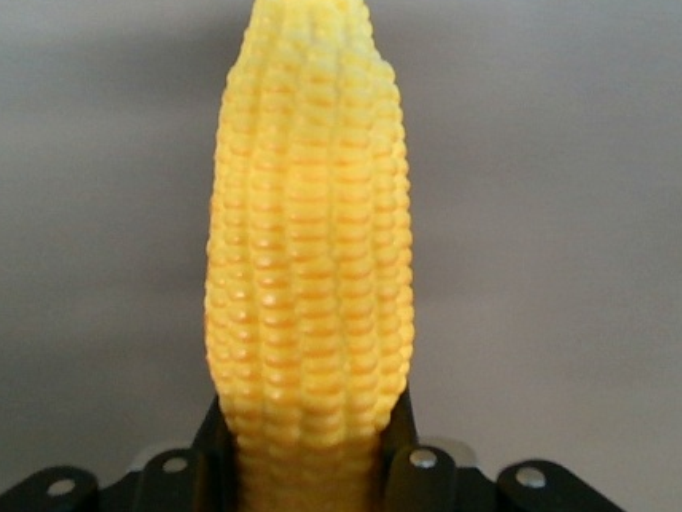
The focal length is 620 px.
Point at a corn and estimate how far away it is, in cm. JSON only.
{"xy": [308, 307], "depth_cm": 11.3}
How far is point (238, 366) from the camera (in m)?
0.12
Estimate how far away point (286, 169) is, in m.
0.11
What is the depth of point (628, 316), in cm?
26.5
